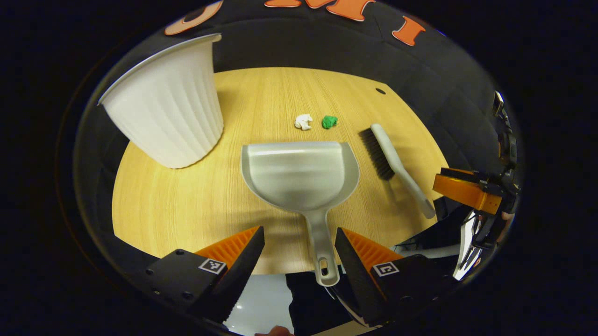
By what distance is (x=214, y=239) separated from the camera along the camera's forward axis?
15.6cm

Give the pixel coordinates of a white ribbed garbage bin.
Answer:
[170, 102]

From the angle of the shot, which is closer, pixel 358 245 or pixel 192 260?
pixel 192 260

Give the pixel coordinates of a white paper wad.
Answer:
[304, 122]

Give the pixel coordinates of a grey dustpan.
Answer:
(300, 172)

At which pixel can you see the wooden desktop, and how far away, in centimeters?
[186,205], 17.0 centimeters

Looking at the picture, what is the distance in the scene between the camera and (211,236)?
157 millimetres

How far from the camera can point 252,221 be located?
177mm

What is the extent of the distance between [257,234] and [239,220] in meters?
0.069

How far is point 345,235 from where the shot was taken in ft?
0.379

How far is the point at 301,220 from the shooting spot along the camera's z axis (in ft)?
0.612

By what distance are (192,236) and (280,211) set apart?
138 millimetres

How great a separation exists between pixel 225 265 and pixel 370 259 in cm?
9.4

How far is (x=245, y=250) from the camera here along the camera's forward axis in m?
0.091

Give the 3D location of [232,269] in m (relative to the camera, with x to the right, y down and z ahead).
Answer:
(-0.041, 0.070, 0.066)

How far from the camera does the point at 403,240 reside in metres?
0.181

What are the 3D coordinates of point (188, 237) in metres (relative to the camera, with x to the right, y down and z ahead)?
(-0.155, 0.109, 0.149)

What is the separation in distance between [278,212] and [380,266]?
0.148m

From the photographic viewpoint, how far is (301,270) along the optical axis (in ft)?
0.501

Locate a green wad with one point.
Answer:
(330,122)

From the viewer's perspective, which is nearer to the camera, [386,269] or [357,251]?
[386,269]
